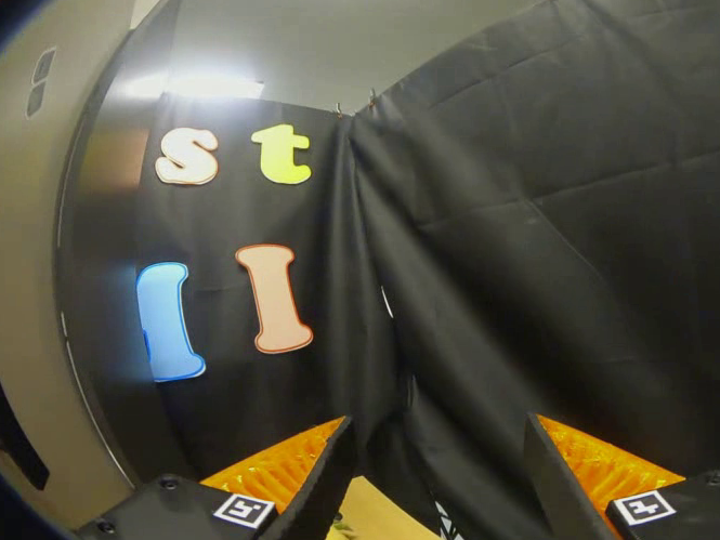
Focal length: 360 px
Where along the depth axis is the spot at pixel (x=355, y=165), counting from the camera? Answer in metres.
1.197m

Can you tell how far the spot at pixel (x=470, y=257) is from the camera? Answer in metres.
0.740m

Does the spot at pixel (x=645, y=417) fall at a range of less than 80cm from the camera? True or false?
true

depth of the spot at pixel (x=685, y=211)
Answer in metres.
0.356m

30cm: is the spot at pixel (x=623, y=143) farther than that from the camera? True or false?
true

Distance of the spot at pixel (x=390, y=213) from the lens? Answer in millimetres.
1016mm

